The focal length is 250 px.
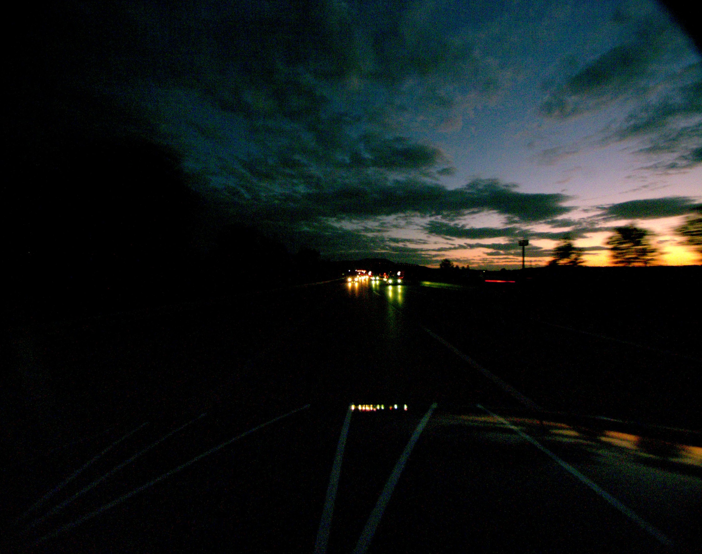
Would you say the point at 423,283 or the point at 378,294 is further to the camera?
the point at 423,283

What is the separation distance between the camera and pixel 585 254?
37417mm

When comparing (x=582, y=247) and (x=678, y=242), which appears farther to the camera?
(x=582, y=247)

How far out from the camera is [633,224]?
29012mm

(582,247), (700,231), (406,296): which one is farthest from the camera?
(582,247)

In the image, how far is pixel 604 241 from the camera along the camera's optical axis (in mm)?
31035

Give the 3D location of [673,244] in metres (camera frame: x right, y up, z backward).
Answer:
(31.72, 3.50, -24.33)

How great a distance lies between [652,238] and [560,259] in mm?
10340

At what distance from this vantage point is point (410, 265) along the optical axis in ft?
197

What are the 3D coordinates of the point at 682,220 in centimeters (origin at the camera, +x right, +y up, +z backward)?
(3264, 589, -2437)

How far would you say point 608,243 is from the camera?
3069 centimetres

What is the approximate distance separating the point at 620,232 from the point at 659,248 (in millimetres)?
3872

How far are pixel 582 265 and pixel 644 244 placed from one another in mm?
6962

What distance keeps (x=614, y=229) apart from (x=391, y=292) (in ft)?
97.4

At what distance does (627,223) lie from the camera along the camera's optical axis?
29405 millimetres

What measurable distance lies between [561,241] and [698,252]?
15813mm

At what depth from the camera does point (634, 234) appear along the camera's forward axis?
28.9 m

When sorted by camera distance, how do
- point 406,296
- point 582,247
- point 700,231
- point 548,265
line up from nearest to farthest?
point 406,296 → point 700,231 → point 582,247 → point 548,265

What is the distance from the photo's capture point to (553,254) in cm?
3968

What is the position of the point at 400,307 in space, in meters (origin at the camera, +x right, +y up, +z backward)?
(2.51, -1.44, -12.98)

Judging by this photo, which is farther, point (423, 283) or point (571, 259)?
point (571, 259)

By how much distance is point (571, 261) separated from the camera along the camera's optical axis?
38575mm

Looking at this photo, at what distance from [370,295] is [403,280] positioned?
31.6m
